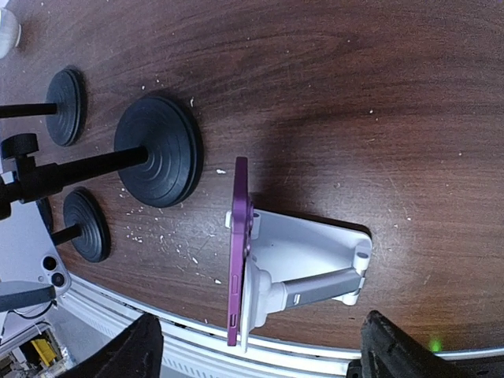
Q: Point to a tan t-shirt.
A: Not found.
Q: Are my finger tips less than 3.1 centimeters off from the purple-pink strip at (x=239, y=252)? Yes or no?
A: No.
